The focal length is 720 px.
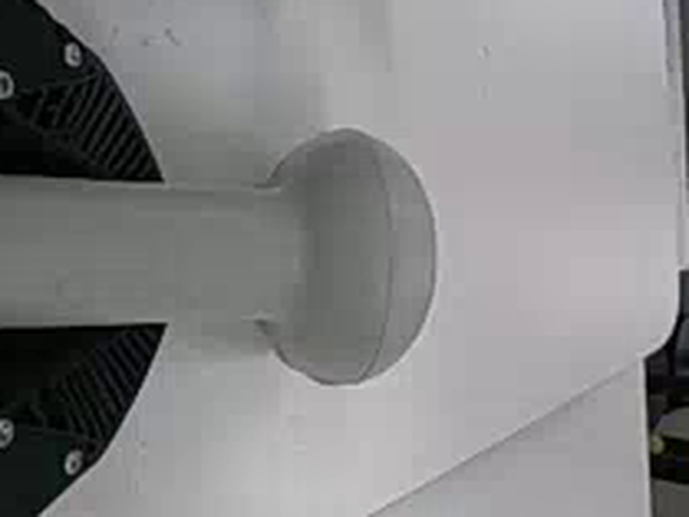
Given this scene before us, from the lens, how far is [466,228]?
31.5 cm

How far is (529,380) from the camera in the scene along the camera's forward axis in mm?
351

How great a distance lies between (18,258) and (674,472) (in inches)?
55.66

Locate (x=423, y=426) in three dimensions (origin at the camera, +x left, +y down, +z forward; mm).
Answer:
(-33, 70, 296)

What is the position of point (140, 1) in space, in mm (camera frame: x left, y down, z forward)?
(58, -74, 208)

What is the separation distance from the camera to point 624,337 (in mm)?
423

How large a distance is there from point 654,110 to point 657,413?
200.6 cm

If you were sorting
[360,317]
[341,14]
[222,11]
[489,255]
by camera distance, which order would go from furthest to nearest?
[489,255] → [341,14] → [222,11] → [360,317]

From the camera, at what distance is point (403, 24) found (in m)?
0.285

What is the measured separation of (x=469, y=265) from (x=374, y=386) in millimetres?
76

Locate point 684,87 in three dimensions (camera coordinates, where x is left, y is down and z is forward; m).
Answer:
(-1.207, -0.611, 2.470)

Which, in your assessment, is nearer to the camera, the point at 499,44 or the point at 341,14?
the point at 341,14

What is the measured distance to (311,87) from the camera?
0.253m

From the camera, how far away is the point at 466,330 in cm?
31.6

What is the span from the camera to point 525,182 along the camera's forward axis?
13.67 inches

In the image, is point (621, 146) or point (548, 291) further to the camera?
point (621, 146)

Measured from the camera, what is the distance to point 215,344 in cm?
22.7

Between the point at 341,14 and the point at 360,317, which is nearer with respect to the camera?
the point at 360,317

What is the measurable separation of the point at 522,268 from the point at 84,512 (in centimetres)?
22.6

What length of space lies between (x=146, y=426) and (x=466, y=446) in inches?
6.22

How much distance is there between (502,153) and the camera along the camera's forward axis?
1.094 ft

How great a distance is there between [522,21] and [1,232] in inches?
10.77

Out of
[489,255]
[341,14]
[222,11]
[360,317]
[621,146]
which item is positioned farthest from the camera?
[621,146]
